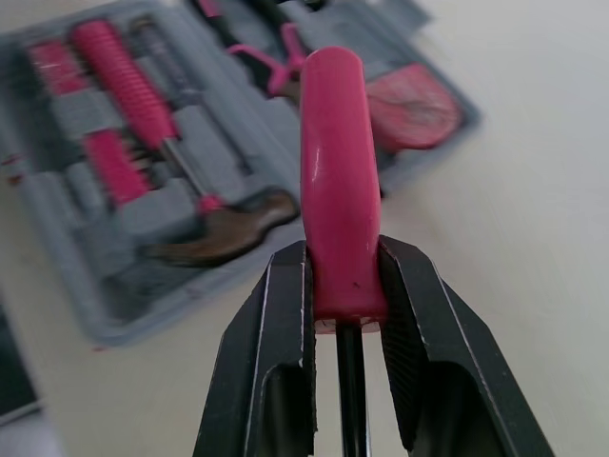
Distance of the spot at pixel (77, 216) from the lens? roughly 175 millimetres
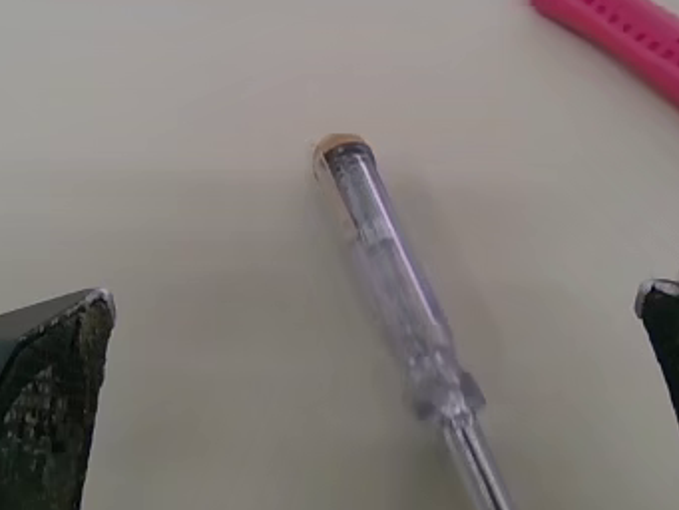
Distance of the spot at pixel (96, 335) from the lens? roughly 95 millimetres
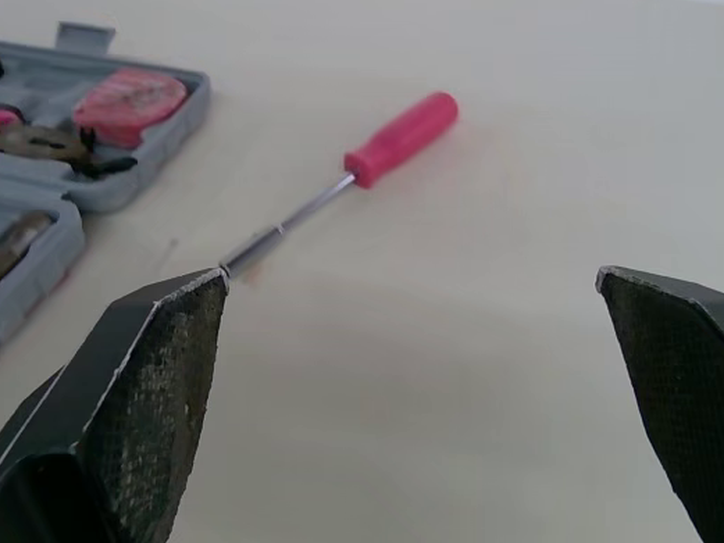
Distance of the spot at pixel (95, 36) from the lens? roughly 341 millimetres
